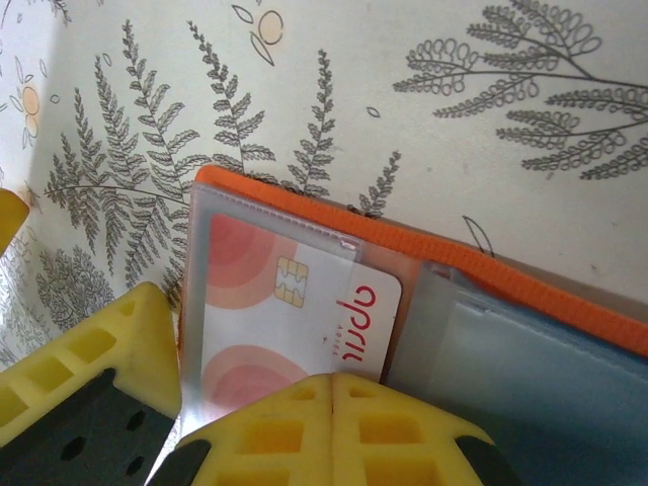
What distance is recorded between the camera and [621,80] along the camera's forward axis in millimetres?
61

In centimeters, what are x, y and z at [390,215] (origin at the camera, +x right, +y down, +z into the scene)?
(1.4, -0.6, 8.6)

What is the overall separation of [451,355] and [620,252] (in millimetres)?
35

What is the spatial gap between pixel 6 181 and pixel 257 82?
0.533 ft

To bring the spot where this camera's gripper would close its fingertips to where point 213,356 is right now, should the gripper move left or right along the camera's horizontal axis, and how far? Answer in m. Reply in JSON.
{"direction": "left", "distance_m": 0.035}

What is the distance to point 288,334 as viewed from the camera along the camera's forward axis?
0.10 m

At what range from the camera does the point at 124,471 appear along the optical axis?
0.11 m

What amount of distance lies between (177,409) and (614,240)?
122 mm

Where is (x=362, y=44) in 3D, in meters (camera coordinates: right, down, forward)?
(0.007, -0.041, 0.082)

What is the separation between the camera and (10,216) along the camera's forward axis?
0.565ft

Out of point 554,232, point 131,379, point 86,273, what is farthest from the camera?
point 86,273

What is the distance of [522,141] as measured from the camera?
0.07 m

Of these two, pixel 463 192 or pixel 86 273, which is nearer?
pixel 463 192

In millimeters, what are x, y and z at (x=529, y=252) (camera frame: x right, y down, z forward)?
(38, 2, 73)

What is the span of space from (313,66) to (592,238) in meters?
0.07

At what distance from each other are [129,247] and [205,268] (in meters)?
0.05

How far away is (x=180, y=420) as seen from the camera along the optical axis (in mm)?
141

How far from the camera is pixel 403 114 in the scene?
80 mm

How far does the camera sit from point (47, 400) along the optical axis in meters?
0.09

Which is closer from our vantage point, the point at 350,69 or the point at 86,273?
the point at 350,69

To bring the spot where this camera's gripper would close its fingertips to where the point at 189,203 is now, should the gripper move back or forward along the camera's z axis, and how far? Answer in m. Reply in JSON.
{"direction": "forward", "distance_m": 0.027}

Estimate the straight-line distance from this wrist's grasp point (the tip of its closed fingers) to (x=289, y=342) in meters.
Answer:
0.02

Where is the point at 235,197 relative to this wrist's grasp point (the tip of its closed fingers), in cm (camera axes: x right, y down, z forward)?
(-2.5, -4.7, 0.8)

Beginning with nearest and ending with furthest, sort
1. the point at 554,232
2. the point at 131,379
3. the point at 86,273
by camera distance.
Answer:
the point at 554,232 < the point at 131,379 < the point at 86,273

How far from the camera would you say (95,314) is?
11.5 cm

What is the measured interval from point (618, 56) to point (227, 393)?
0.388ft
